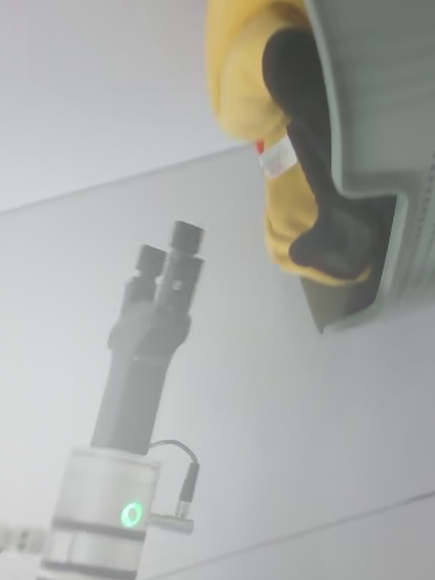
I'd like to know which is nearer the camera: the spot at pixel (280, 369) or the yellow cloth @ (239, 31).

The yellow cloth @ (239, 31).

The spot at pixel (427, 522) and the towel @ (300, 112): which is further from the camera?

The spot at pixel (427, 522).

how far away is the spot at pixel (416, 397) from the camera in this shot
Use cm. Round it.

74 cm.

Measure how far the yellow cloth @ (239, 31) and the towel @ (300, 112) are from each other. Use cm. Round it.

6 cm.

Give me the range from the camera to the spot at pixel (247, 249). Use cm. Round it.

81 cm.

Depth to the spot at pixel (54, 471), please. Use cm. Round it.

74 cm.

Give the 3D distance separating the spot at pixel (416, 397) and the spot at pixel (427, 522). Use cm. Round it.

11 cm.

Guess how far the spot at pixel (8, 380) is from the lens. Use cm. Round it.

78 cm.

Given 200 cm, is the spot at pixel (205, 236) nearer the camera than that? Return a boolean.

True

